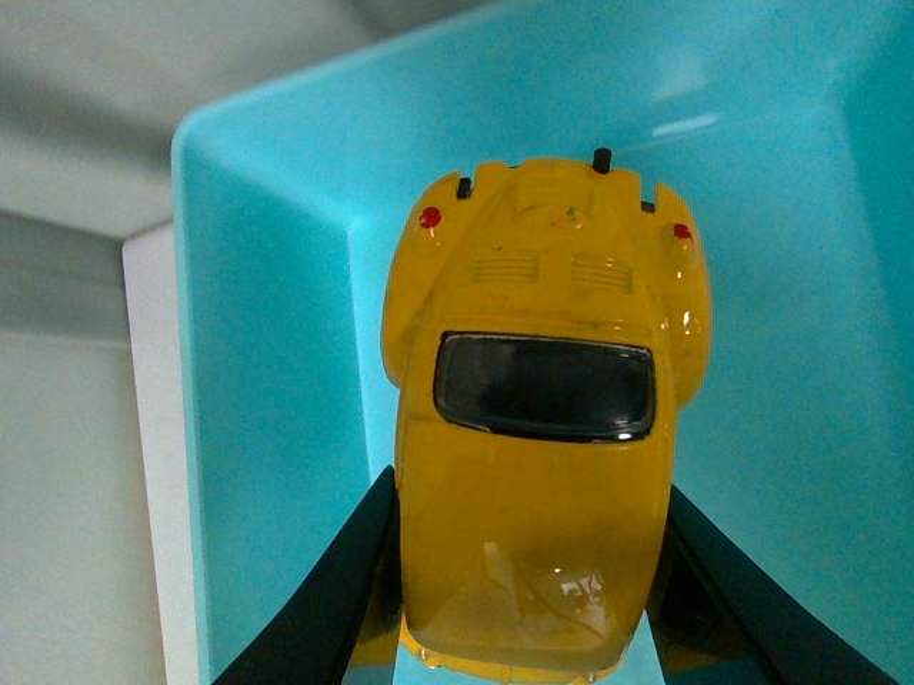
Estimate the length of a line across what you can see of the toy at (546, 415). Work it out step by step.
True size ~ 3.5 cm
Endpoints: (399, 415), (676, 415)
Size in pixels = 676 - 399 = 277 px
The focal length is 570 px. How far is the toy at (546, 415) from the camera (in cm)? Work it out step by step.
Depth = focal length * true size / size in pixels = 570 * 3.5 / 277 = 7.2 cm
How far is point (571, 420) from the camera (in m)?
0.070
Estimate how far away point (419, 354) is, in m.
0.074
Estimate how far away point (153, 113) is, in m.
0.248
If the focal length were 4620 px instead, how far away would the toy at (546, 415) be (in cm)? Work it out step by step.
Depth = focal length * true size / size in pixels = 4620 * 3.5 / 277 = 58.4 cm
